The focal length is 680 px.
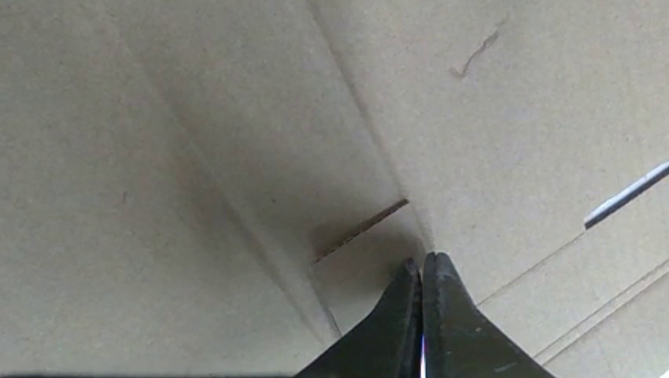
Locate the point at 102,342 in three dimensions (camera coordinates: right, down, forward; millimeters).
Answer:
(-43, 29, 134)

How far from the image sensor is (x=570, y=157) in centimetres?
15.6

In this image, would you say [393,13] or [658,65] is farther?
[658,65]

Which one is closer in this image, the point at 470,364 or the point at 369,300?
the point at 470,364

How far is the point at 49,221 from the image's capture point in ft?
0.39

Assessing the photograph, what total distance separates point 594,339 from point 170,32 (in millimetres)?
148

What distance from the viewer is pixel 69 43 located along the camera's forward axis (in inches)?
4.21

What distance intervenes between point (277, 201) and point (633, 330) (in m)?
0.13

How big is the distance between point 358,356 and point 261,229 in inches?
1.93

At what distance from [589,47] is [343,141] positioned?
5.9 cm

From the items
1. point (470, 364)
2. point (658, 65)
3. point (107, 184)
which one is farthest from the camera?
point (658, 65)

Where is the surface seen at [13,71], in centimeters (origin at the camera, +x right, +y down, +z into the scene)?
(-4.7, -1.7, 10.6)

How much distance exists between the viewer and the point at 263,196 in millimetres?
131

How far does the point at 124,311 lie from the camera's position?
5.21 inches

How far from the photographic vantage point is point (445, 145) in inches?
5.54

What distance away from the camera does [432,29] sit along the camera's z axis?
0.417 ft

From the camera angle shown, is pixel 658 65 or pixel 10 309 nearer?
pixel 10 309

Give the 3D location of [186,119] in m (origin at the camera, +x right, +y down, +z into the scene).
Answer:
(-0.025, -0.012, 0.119)

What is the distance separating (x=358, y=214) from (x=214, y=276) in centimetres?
3.1

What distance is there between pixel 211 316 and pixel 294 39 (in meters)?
0.06

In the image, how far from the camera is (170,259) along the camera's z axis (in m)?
0.13

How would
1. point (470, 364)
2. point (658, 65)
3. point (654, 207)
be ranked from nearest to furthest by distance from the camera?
point (470, 364), point (658, 65), point (654, 207)

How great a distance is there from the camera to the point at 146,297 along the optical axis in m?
0.13
